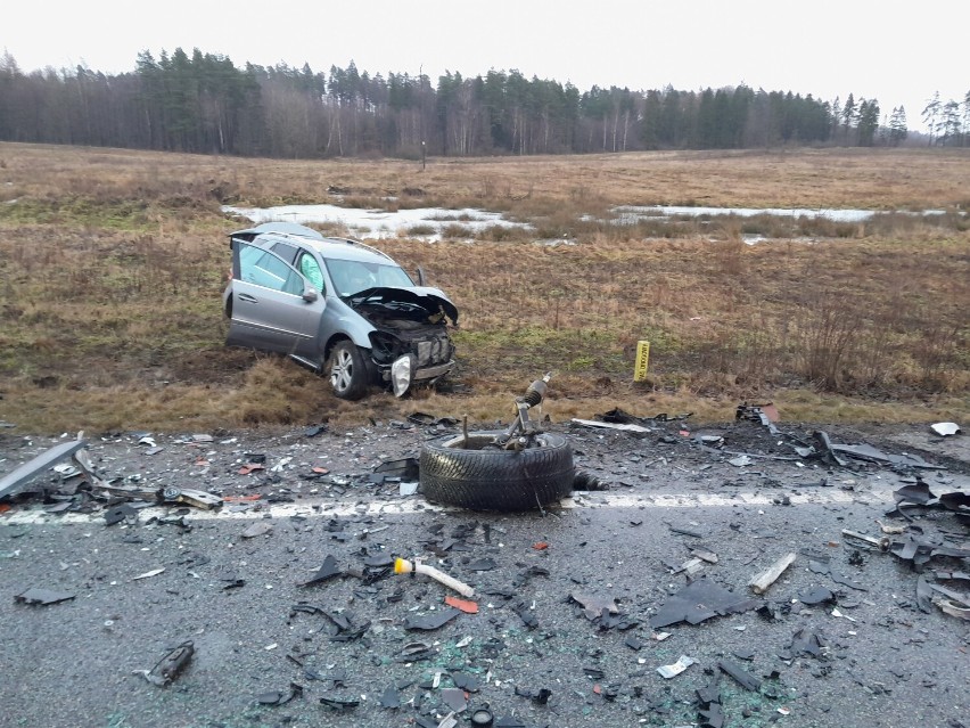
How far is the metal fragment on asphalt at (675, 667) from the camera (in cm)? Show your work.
Endpoints: (659, 675), (693, 658)
Real size ~ 17.6 cm
Size in pixels = sqrt((693 - 659)**2 + (675 - 658)**2) = 38 px
Focal length ~ 690 px
Distance from the camera = focal length * real size / size in pixels = 690 * 17.6 / 38 = 319.6 cm
